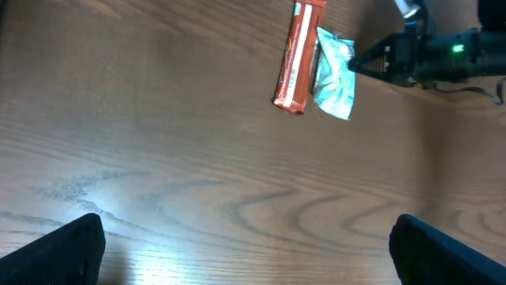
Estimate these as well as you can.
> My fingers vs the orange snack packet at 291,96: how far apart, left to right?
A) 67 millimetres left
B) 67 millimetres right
B
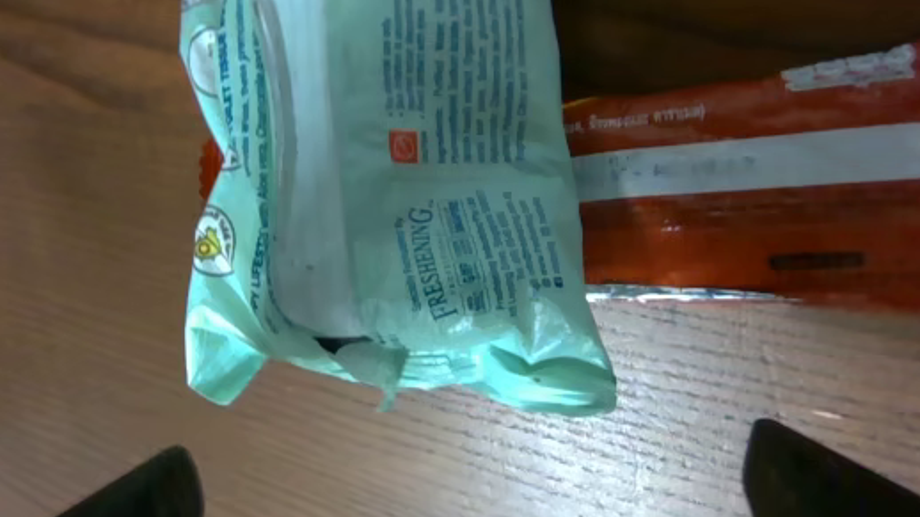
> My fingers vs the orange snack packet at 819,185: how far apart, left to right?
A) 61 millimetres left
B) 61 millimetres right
B
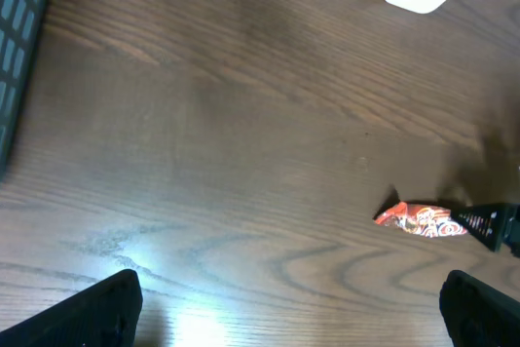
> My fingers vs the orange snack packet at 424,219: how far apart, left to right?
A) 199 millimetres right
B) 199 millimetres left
A
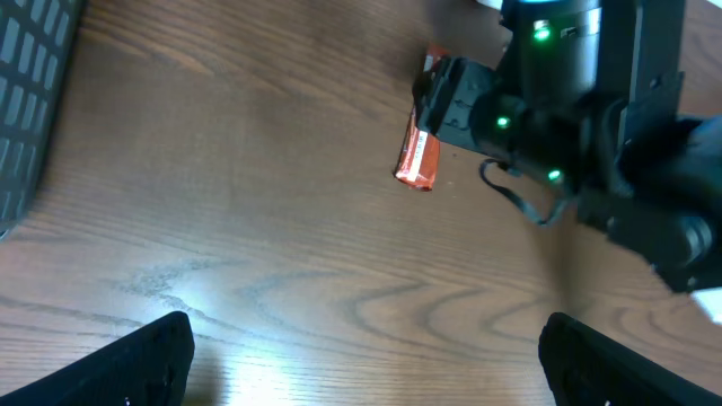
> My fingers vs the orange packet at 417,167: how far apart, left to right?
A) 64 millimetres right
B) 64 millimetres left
A
